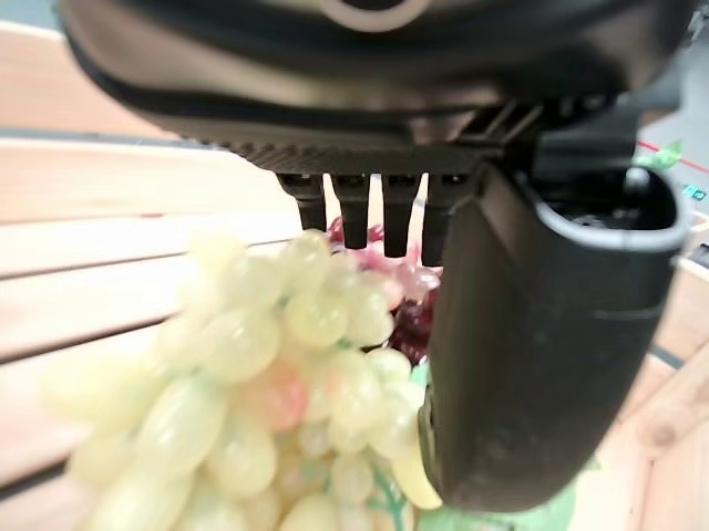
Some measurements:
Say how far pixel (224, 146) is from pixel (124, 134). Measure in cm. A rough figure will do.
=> They're about 23 cm apart.
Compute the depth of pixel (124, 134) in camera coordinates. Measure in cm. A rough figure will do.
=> I'd estimate 23 cm.
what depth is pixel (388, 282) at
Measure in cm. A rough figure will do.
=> About 17 cm.
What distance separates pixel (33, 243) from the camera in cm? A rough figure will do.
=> Pixel (33, 243) sits about 20 cm away.
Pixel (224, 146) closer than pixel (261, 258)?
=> yes
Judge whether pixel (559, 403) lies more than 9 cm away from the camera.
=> no
